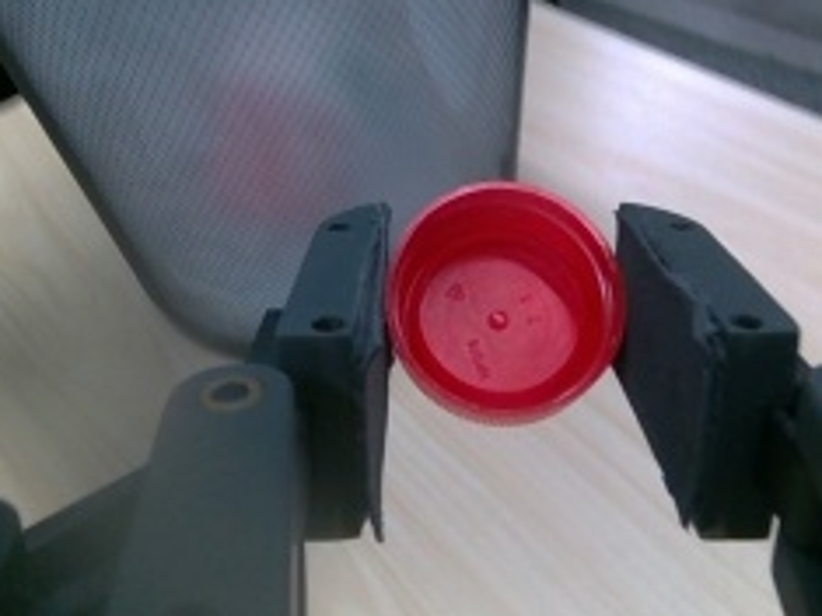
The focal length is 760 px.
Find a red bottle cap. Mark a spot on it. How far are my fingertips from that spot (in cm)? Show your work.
Where the fingertips would meet: pixel (496, 264), depth ≈ 11.2 cm
Red bottle cap: pixel (505, 313), depth ≈ 9.9 cm
Ahead = object depth - fingertip depth = 9.9 - 11.2 = -1.3 cm
Right of the fingertips ≈ 0.0 cm
Down from the fingertips ≈ 0.6 cm
Straight-line distance = √(ahead² + right² + down²) = √((-1.3)² + 0.0² + 0.6²) = 1.4 cm
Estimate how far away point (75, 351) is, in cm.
34.4
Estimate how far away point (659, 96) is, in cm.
45.0
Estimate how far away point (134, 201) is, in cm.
27.7
